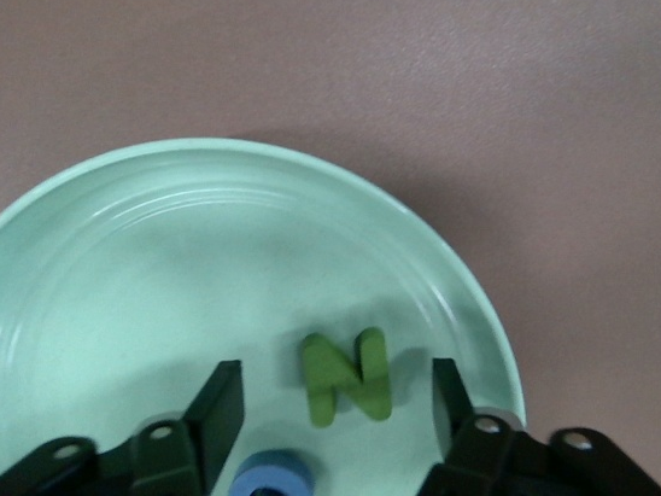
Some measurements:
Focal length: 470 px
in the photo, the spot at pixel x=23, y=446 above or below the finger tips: Below
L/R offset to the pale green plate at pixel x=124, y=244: 7 cm to the left
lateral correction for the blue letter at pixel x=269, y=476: Left
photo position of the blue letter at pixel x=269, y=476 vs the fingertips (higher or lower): Lower
